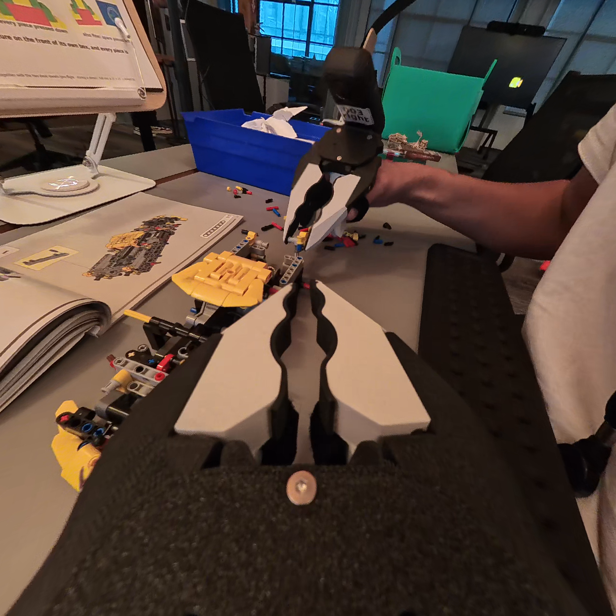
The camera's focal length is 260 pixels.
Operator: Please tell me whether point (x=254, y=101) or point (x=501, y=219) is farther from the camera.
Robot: point (x=254, y=101)
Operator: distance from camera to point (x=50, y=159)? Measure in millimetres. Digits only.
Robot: 1822
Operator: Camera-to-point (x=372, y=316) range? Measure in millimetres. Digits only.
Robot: 285
